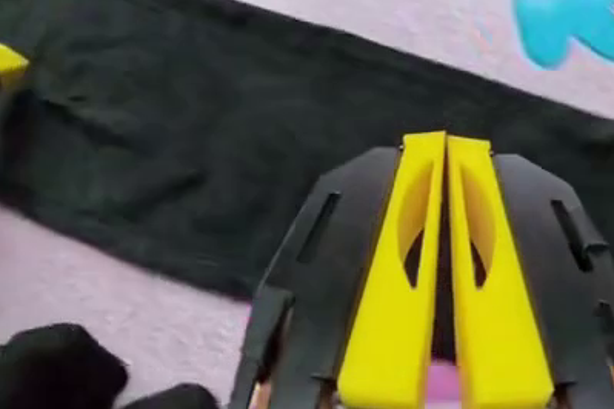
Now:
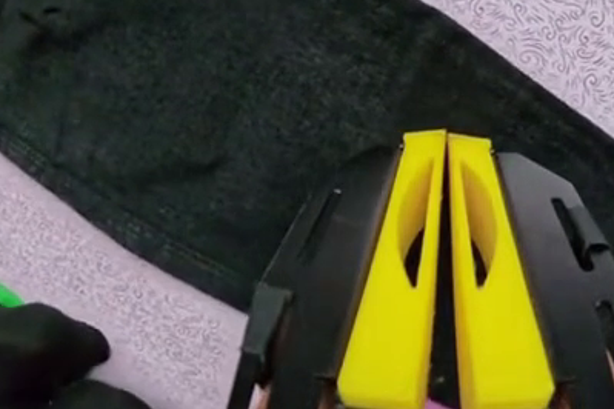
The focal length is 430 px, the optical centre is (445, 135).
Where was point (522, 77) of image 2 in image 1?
[397, 53]
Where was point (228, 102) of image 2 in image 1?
[205, 128]
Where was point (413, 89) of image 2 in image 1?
[326, 83]
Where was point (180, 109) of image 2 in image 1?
[172, 143]
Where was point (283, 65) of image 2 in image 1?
[239, 93]
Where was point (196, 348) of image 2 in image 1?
[198, 346]
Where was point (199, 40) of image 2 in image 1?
[181, 93]
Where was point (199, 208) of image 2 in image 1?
[190, 213]
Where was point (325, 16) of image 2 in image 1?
[262, 54]
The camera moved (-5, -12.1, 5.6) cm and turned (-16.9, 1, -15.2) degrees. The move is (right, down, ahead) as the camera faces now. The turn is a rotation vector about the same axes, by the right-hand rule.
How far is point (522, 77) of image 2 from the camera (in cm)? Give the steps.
Match in image 1: (397, 53)
Lens distortion: small
Without the rotation = (397, 53) rotated by (16.9, -1, 15.2) degrees = (428, -102)
Shift in y = -102 − 77 = -179 px
Pixels from centre = -102 − 135 = -237 px
Depth = (focal length × move down − pixels from centre × move ahead) / shift = (430 × (-12.1) − (-237) × 5.6) / (-179) = (-5203 − (-1327.2)) / (-179) = -3875.8 / (-179) = 21.7 cm
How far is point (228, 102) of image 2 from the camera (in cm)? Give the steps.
Match in image 1: (205, 128)
Lens distortion: too large to triangulate
Depth by eye ≈ 22.0 cm
